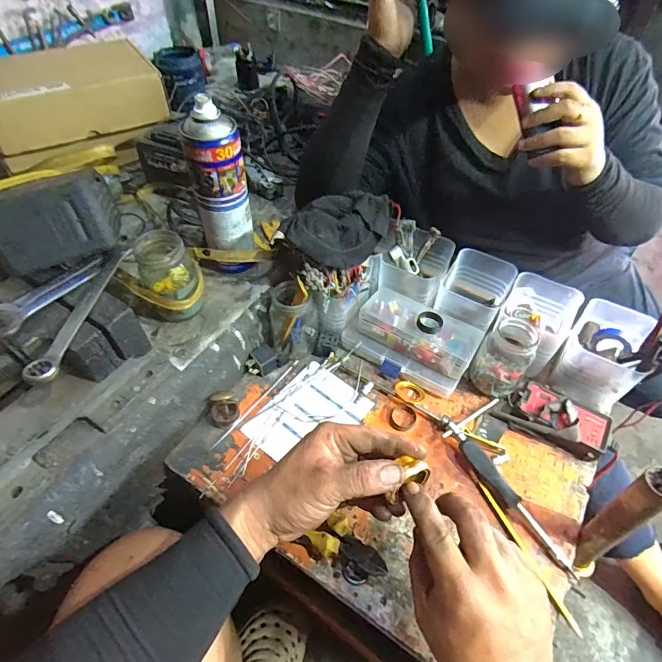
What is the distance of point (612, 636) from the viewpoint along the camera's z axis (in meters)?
0.784

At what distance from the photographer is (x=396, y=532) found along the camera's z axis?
45.1cm

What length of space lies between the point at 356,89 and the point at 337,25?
540mm

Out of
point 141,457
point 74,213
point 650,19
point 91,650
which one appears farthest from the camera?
point 650,19

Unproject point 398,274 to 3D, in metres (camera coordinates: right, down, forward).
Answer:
(0.100, -0.083, 0.609)

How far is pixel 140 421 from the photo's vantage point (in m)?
0.456

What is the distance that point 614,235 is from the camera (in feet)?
2.093

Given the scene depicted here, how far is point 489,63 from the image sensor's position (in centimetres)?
61.9

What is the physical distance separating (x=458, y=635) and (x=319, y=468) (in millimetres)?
150

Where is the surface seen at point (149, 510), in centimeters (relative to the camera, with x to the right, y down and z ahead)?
(-22.5, 22.3, 51.3)

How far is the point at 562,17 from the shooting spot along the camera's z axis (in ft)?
1.922

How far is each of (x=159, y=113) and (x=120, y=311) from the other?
47.7cm

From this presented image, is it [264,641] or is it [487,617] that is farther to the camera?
[264,641]

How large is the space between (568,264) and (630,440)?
585mm

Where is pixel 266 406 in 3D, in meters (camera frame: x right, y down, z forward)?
(-0.085, 0.100, 0.543)

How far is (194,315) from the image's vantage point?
54.0 centimetres

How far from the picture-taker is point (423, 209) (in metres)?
0.672

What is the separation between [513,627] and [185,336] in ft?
1.444

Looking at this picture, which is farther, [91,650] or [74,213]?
[74,213]

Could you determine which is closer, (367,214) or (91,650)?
(91,650)

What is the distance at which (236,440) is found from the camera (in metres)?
0.516

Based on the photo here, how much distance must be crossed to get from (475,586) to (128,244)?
0.486 m

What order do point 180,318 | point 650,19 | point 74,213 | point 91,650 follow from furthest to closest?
point 650,19
point 180,318
point 74,213
point 91,650
